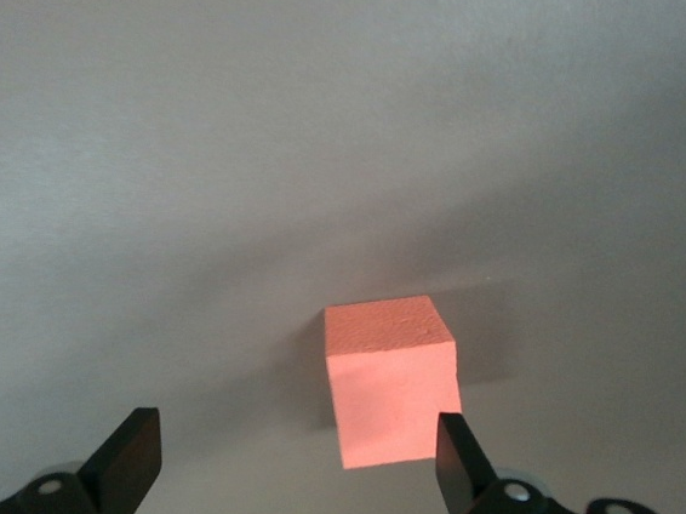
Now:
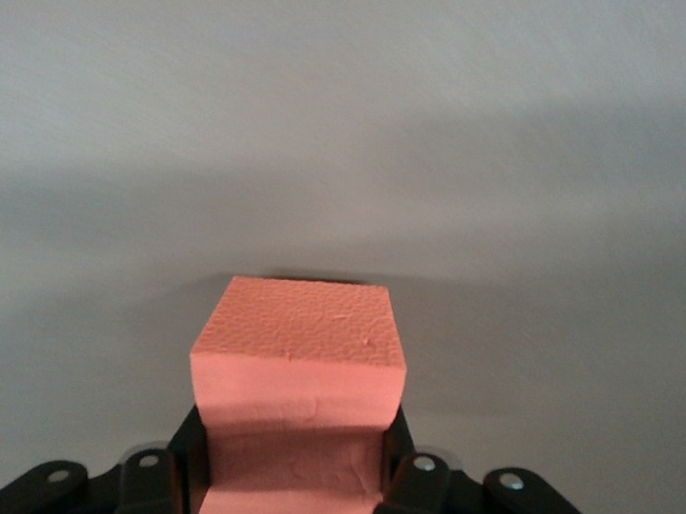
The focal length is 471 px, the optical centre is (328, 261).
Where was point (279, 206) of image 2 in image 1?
[268, 235]
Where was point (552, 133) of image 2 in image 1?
[447, 123]
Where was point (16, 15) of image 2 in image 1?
[50, 158]
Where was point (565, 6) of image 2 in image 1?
[424, 34]
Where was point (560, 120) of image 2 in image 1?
[450, 112]
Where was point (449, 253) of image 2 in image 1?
[402, 232]
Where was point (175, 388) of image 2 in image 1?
[233, 392]
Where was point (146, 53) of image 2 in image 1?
[144, 157]
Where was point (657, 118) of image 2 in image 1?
[519, 89]
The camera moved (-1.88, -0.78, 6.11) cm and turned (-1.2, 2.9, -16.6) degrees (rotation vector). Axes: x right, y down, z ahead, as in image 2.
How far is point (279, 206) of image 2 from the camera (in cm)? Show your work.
Same point in image 1: (268, 235)
Lens distortion: small
With the camera's turn undone = (268, 235) rotated by (1.2, -2.9, 16.6) degrees = (255, 205)
Parallax in x = 255 - 279 = -24 px
Pixels from centre = 255 - 328 = -73 px
Depth = (focal length · move right - pixels from centre · move ahead) / parallax = (471 · (-1.88) - (-73) · 6.11) / (-24) = (-885.48 - (-446.03)) / (-24) = -439.45 / (-24) = 18.3 cm
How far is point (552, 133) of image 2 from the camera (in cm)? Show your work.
Same point in image 1: (447, 123)
Lens distortion: small
With the camera's turn undone = (447, 123) rotated by (1.2, -2.9, 16.6) degrees = (458, 150)
Parallax in x = 458 - 552 = -94 px
Pixels from centre = 458 - 328 = 130 px
Depth = (focal length · move right - pixels from centre · move ahead) / parallax = (471 · (-1.88) - 130 · 6.11) / (-94) = (-885.48 - 794.3) / (-94) = -1679.78 / (-94) = 17.9 cm
